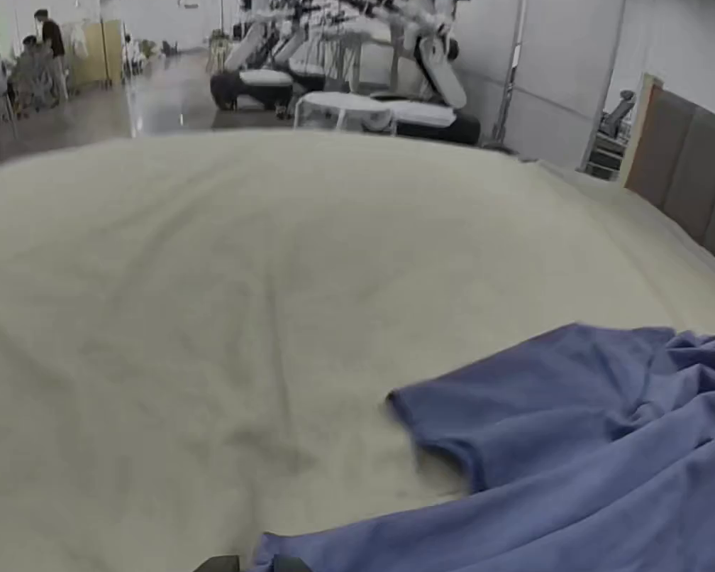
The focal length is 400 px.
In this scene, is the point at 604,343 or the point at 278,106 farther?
the point at 278,106

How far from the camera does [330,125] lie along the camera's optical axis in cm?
135.6

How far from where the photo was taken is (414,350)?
281 millimetres

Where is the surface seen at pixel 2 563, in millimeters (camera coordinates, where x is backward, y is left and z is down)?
(-103, 164, 124)

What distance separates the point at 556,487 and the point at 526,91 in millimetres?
3524

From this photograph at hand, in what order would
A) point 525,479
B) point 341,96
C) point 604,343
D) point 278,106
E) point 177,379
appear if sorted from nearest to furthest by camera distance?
point 525,479, point 177,379, point 604,343, point 341,96, point 278,106

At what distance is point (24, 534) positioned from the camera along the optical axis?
12.0cm

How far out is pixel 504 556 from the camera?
0.441 ft

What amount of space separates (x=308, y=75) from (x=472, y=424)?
493.9 centimetres

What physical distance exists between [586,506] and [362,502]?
0.378ft

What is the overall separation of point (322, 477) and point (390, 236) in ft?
0.951

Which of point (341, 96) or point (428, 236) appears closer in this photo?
point (428, 236)

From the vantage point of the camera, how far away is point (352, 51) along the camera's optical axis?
3.587m

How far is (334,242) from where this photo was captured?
1.310ft

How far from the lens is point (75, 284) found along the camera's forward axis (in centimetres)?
29.1

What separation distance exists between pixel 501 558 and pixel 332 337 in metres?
0.180

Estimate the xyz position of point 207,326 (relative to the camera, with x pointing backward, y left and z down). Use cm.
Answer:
(-26.7, 10.4, 2.6)

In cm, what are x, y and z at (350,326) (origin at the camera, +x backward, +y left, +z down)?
(-29.0, 0.5, 2.9)

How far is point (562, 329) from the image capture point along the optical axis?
33.3 centimetres

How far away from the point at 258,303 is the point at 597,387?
0.269 meters

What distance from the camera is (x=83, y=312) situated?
0.859 feet

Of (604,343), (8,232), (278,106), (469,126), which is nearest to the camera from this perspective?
(604,343)

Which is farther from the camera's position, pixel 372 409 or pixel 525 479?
pixel 372 409
